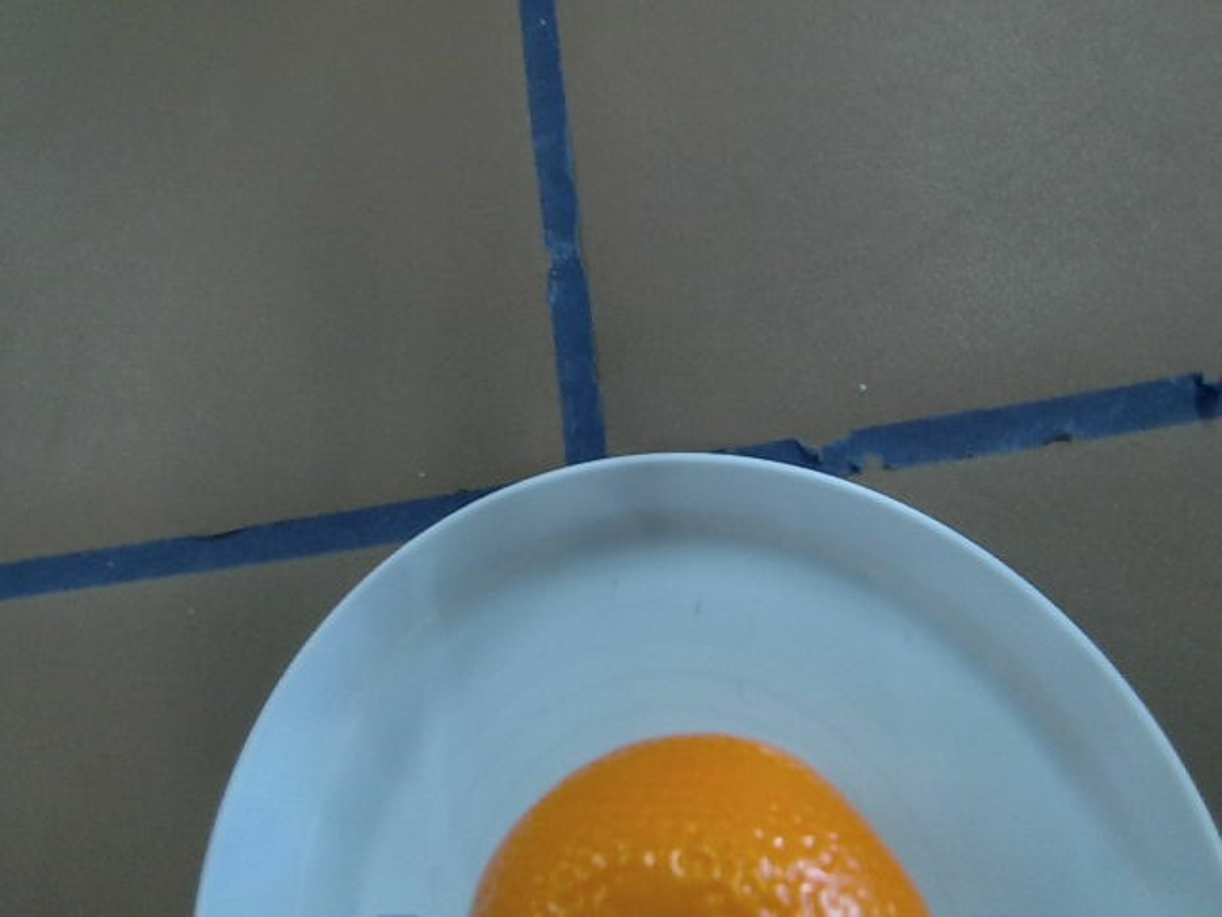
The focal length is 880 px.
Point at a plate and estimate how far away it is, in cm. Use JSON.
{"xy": [600, 606], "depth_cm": 18.7}
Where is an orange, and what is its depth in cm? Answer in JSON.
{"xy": [684, 826], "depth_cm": 14.6}
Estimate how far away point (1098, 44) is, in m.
0.20
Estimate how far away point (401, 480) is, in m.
0.21
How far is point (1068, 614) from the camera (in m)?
0.17
